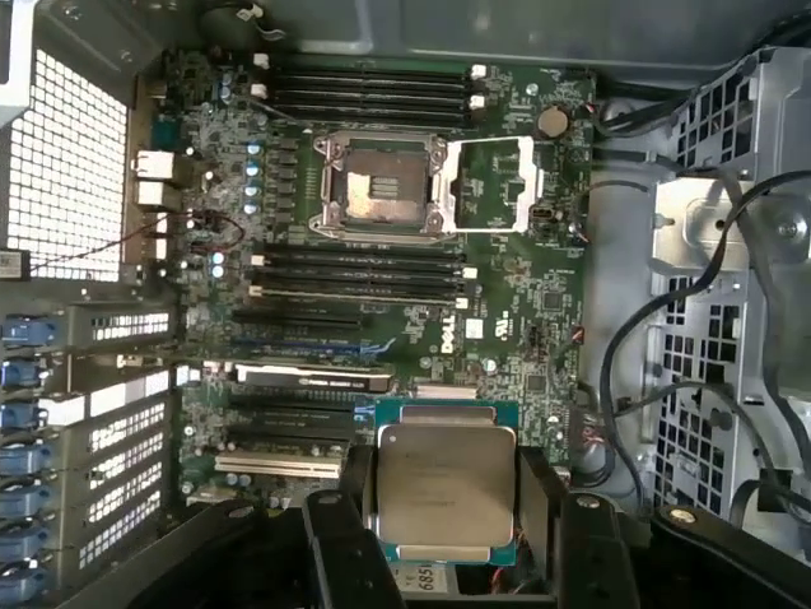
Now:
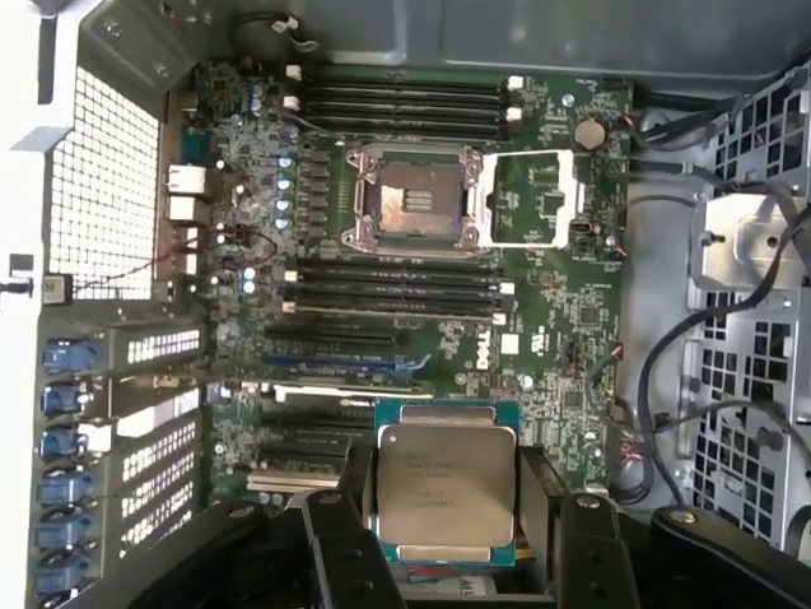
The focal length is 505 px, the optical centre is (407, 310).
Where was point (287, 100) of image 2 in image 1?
[254, 87]
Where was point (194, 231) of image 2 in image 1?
[163, 216]
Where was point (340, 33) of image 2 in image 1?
[307, 23]
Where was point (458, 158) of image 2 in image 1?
[424, 146]
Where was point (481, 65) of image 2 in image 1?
[447, 55]
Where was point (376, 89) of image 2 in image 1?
[343, 78]
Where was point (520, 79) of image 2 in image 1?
[483, 68]
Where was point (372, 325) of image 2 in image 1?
[338, 309]
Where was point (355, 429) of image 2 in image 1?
[322, 412]
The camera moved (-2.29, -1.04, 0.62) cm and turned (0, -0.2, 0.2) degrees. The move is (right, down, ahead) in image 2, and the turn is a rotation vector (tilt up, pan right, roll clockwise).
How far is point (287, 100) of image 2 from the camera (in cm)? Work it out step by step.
Match in image 1: (254, 87)
Lens distortion: small
Corrected for the turn = (254, 87) rotated by (0, 0.2, -0.2) degrees = (255, 88)
Disparity in x = 255 - 287 = -32 px
Pixels from centre = 255 - 407 = -152 px
Depth = (focal length * move right - pixels from centre * move ahead) / disparity = (505 * (-2.29) - (-152) * 0.62) / (-32) = (-1156.45 - (-94.24)) / (-32) = -1062.21 / (-32) = 33.2 cm
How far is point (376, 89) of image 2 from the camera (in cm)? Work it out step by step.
Match in image 1: (343, 78)
Lens distortion: small
Corrected for the turn = (343, 78) rotated by (0, 0.2, -0.2) degrees = (344, 78)
Disparity in x = 344 - 376 = -32 px
Pixels from centre = 344 - 407 = -63 px
Depth = (focal length * move right - pixels from centre * move ahead) / disparity = (505 * (-2.29) - (-63) * 0.62) / (-32) = (-1156.45 - (-39.06)) / (-32) = -1117.39 / (-32) = 34.9 cm
